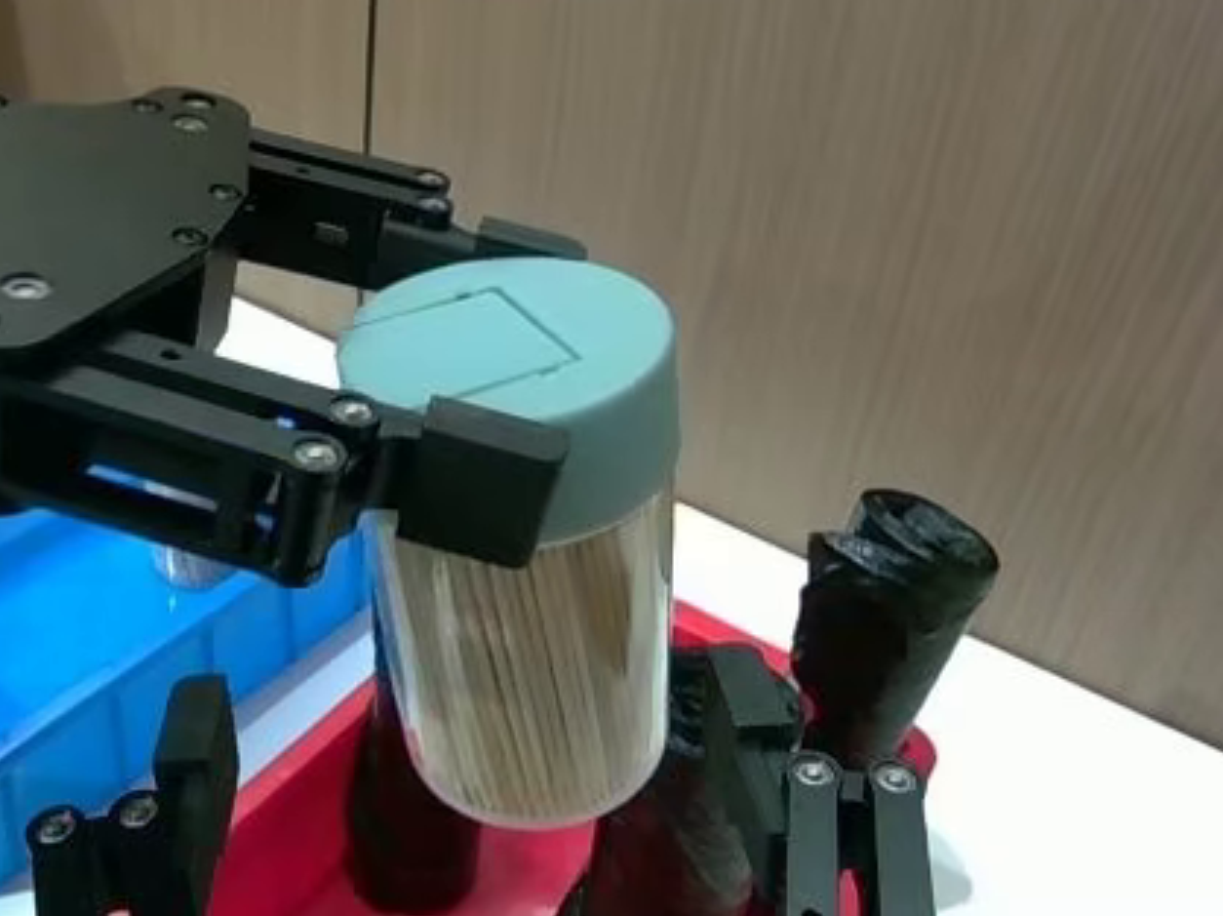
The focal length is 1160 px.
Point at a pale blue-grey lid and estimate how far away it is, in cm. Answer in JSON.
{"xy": [560, 343], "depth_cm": 16.1}
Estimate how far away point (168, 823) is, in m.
0.14
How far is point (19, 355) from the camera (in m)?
0.13
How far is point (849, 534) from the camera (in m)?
0.37
